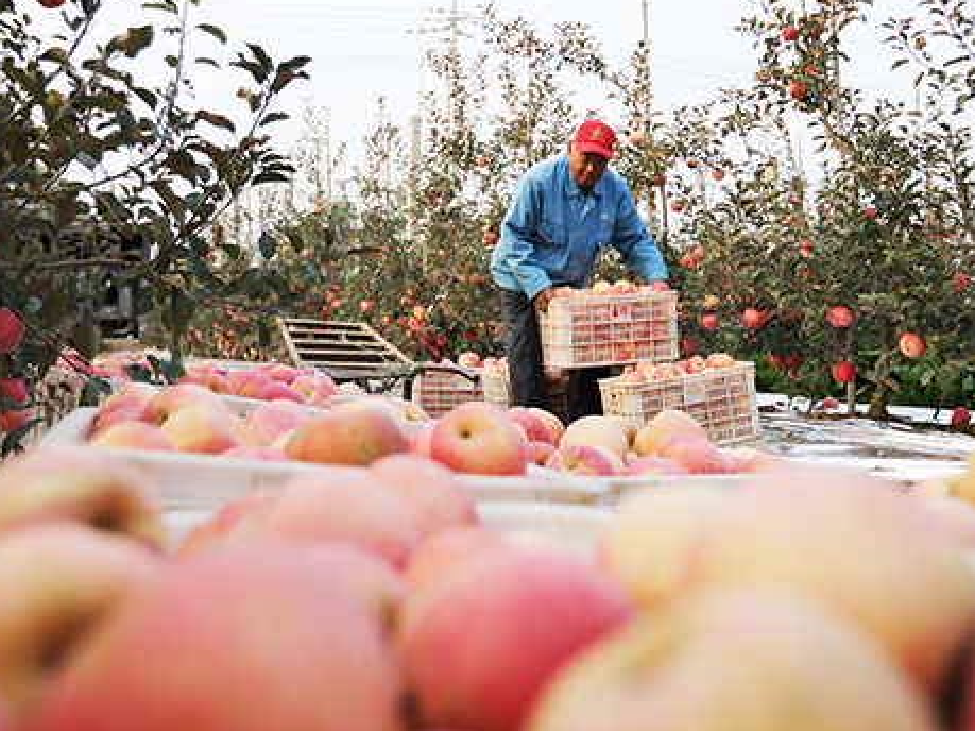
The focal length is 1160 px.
Query: Determine the physical width of the man's dark trousers. I need it in meters.
Result: 0.35
Query: Calculate the distance from the plastic crate of apples seen at x=689, y=394 to the man's dark trousers seen at x=532, y=362. I need it in meters.
Result: 0.77
Query: In the real world, how long is the plastic crate of apples seen at x=689, y=394? I need it in meters.
Result: 0.53
Query: What's the camera depth reading for the plastic crate of apples seen at x=689, y=394? I need it in meters.
Result: 3.93
Query: how far away is the blue sleeve seen at x=519, y=243 from the camera in this shot
I need it in meters.
Result: 4.45
